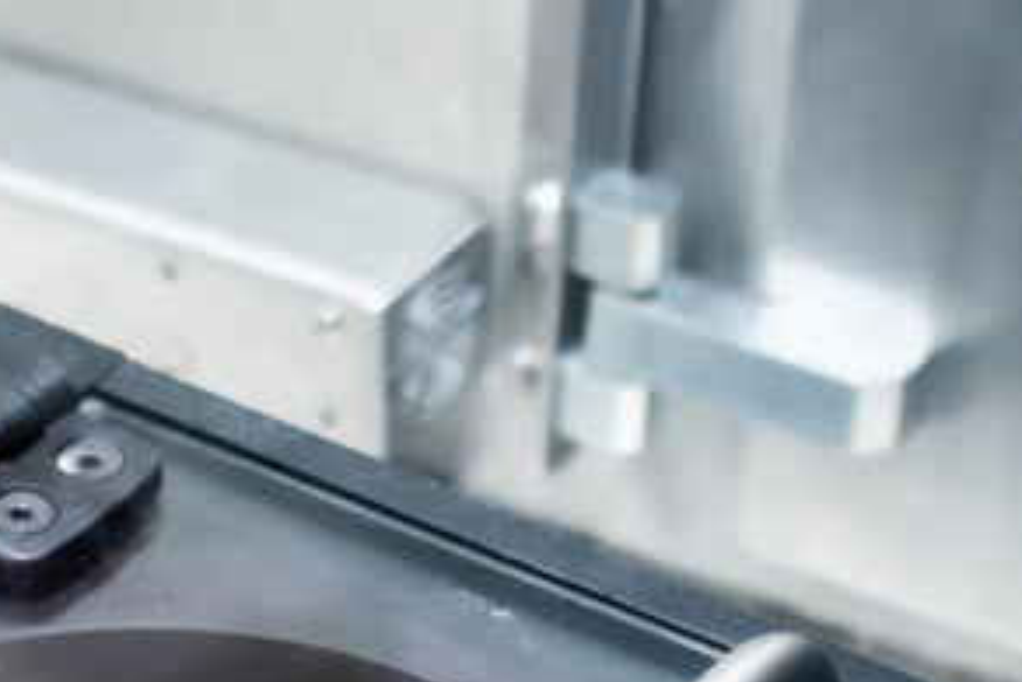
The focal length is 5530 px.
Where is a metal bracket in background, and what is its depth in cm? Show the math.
Pixel: (719, 337)
Opposite edges: (579, 295), (908, 396)
Span in pixels = √((908 − 579)² + (396 − 295)²) = 344 px
True span ≈ 5.0 cm
Distance from the camera = focal length × true span ÷ span in pixels = 5530 × 5.0 ÷ 344 = 80.4 cm
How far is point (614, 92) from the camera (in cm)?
80.9
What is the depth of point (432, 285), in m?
0.818
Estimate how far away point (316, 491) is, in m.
0.686
